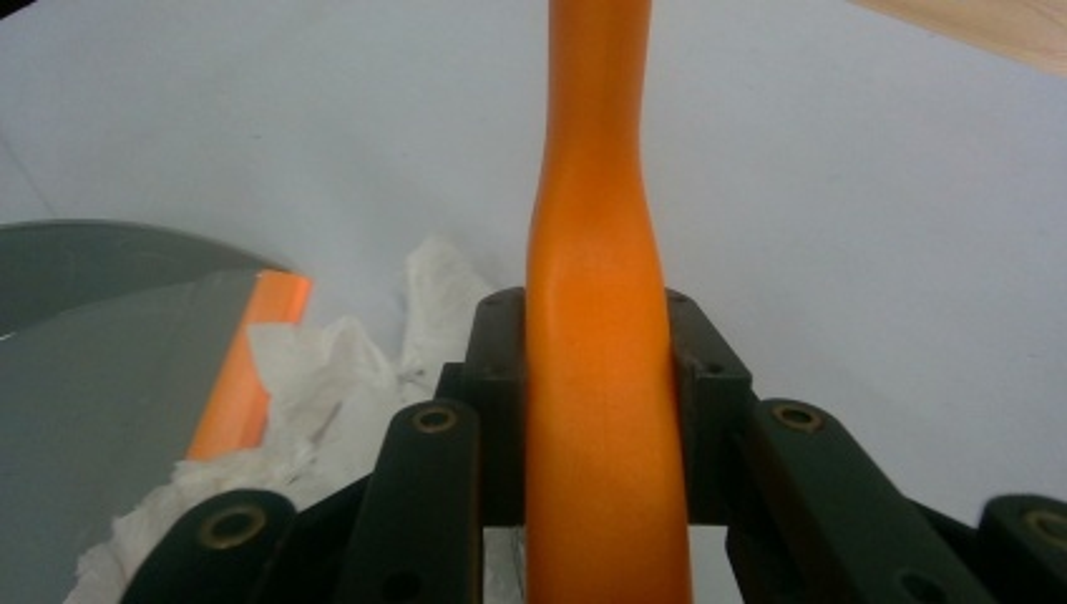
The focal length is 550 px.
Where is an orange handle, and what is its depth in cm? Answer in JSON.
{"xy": [605, 489], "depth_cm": 7.4}
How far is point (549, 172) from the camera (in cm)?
10.1
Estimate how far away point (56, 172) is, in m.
0.236
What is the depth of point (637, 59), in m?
0.092
